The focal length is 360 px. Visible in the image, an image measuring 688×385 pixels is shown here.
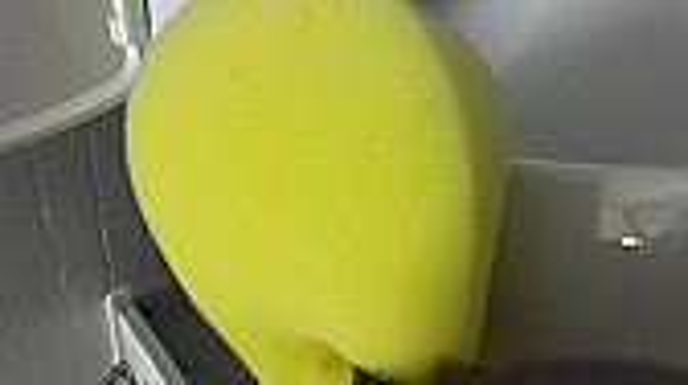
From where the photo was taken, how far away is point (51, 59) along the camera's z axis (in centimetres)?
25.6

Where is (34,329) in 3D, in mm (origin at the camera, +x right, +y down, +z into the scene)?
(-545, 244, 645)

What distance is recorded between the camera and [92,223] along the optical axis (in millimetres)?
611

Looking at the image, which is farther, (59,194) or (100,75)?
(59,194)

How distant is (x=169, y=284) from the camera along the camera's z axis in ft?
2.583

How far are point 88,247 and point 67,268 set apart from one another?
0.160 feet

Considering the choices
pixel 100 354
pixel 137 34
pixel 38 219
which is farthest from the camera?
pixel 100 354

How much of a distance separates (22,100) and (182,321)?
707 millimetres

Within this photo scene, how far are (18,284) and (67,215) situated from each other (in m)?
0.143

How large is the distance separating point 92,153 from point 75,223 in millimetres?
133

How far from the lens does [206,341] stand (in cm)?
82.0

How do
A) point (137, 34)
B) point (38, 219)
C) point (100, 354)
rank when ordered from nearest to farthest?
point (137, 34)
point (38, 219)
point (100, 354)

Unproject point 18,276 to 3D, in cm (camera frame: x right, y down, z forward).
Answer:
(-51.2, 13.1, 57.4)

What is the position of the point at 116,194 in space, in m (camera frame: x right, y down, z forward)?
(-0.375, -0.002, 0.614)

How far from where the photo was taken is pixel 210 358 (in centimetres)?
79.2

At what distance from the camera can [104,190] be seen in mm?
593

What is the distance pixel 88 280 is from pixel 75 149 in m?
0.282

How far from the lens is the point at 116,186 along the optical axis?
0.605 m

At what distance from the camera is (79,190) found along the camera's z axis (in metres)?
0.565

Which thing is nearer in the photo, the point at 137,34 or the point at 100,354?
the point at 137,34

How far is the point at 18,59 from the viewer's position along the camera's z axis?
246mm

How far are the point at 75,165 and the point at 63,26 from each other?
354mm

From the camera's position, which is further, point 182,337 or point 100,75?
point 182,337
